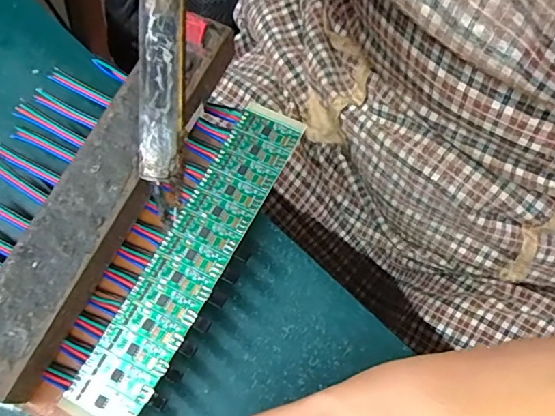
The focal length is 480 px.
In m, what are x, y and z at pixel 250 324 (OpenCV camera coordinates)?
(-0.012, 0.056, 0.227)

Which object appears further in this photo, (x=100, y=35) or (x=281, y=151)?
(x=100, y=35)

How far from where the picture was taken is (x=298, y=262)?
0.24m

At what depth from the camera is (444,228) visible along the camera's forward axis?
1.006 ft

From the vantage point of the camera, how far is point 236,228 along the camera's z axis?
0.23m

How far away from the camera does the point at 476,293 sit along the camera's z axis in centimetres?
32.6

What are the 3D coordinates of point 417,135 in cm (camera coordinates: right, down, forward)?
(8.1, -4.1, 28.0)

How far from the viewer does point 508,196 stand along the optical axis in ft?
0.85

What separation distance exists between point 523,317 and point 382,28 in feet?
0.67

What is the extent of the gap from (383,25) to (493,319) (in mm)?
200

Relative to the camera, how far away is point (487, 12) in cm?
18.5

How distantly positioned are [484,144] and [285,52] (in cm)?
16.9

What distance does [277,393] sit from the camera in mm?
215

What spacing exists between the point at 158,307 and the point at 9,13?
201mm

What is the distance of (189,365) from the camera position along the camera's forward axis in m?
0.22

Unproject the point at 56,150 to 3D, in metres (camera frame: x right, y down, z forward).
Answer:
(-0.115, -0.029, 0.264)

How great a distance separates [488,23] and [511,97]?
0.04 meters

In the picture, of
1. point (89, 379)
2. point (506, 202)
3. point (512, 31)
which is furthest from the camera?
point (506, 202)

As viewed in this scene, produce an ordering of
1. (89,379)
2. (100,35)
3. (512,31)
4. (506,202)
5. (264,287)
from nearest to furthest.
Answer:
(512,31)
(89,379)
(264,287)
(506,202)
(100,35)

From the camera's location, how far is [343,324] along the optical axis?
0.23m

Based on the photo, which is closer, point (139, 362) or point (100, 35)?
point (139, 362)

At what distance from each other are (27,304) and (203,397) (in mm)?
84

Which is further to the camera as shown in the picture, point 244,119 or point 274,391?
point 244,119
